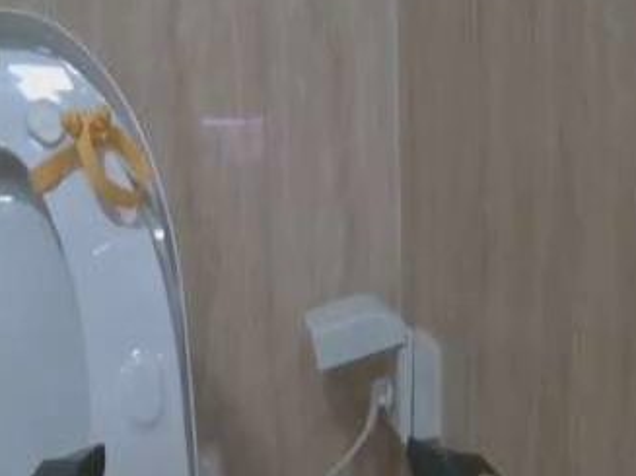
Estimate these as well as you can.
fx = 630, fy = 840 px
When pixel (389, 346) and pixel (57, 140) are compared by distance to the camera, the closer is pixel (57, 140).
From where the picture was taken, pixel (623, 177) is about 45 cm away.
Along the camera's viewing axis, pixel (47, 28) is 58 cm out.
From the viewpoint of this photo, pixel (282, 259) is 90 cm away.
